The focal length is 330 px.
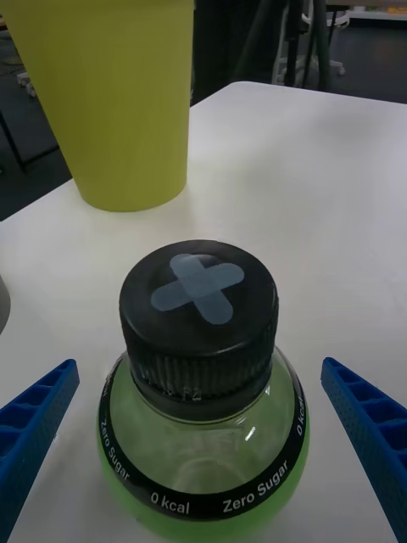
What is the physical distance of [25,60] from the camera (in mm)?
325

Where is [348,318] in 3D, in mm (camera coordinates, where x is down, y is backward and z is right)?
(42, -308, 135)

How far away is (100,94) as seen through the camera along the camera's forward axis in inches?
12.81

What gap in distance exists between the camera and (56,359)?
0.286 m

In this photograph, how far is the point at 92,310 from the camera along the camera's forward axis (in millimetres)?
324

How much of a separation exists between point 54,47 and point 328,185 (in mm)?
369

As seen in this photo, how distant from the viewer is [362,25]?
4.372 meters

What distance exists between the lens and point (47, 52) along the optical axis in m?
0.300

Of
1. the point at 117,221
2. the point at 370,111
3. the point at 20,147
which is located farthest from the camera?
the point at 20,147

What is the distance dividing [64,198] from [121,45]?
232 millimetres

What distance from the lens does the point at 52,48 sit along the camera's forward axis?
0.295 meters

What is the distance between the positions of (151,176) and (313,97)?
1.765ft

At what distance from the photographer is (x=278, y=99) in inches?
29.11

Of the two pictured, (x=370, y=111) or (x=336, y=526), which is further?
(x=370, y=111)

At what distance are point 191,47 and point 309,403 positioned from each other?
1.239 feet

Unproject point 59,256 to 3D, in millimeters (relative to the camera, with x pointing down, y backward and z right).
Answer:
(-19, -381, -163)

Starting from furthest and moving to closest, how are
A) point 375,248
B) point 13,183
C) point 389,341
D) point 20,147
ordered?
point 20,147 → point 13,183 → point 375,248 → point 389,341

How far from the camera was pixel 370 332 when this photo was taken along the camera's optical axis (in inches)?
11.69

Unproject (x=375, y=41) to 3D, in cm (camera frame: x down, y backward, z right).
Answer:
(-291.3, -414.6, 217.1)

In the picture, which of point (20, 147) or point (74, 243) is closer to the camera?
point (74, 243)

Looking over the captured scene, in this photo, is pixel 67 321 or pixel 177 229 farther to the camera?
pixel 177 229

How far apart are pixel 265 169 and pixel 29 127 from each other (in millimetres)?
2587

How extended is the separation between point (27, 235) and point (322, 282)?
351 millimetres
